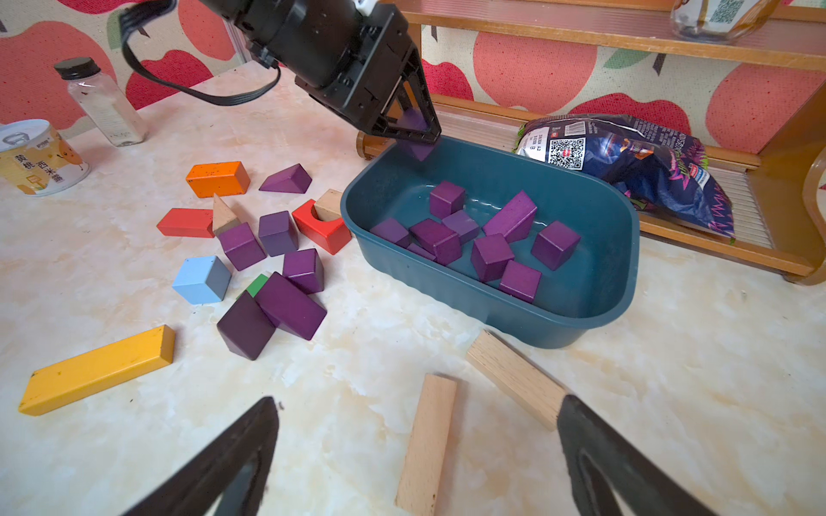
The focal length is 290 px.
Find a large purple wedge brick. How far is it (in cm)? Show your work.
Pixel: (512, 222)
Edges: (501, 209), (527, 236)
Apparent size = sqrt((527 - 501)^2 + (236 - 209)^2) = 37 px
Physical size: about 3.7 cm
Depth = focal length * physical size / apparent size = 290 * 3.7 / 37 = 29.0 cm
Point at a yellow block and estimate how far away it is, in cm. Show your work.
Pixel: (99, 370)
Edges: (89, 352), (103, 389)
Apparent size = sqrt((103 - 89)^2 + (389 - 352)^2) = 40 px
Physical size: about 3.2 cm
Depth = focal length * physical size / apparent size = 290 * 3.2 / 40 = 23.2 cm
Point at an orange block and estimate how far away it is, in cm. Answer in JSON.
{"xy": [216, 178], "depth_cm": 35.6}
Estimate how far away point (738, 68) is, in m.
0.343
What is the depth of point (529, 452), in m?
0.198
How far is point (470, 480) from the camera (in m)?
0.189
